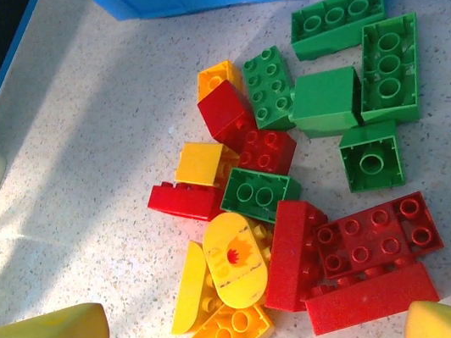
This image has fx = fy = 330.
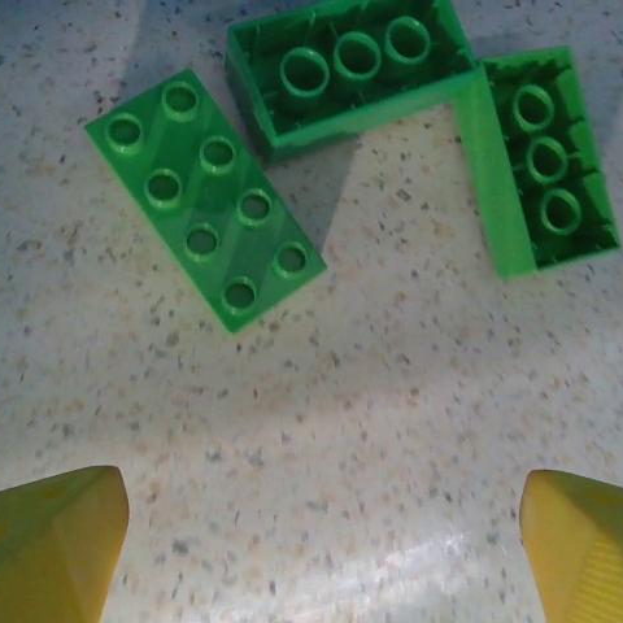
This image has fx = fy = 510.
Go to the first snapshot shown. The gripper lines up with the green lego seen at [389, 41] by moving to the right.
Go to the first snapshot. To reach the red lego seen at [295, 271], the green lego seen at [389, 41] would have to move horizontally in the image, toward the left.
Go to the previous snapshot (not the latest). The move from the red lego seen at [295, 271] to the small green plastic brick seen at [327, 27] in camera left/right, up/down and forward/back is 30 millimeters to the right, 163 millimeters up and 48 millimeters forward.
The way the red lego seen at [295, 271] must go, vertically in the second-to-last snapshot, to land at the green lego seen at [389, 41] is up.
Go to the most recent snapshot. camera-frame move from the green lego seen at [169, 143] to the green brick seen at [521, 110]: 100 millimeters to the right, 20 millimeters up and 28 millimeters forward
